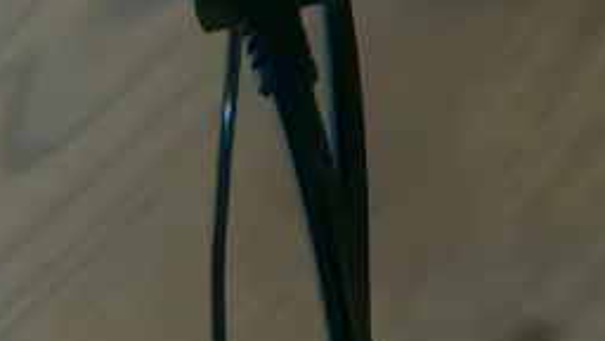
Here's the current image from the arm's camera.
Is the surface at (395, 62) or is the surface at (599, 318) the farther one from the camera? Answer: surface at (395, 62)
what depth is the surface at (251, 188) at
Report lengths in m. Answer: 0.309
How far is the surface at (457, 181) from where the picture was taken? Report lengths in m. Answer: 0.272
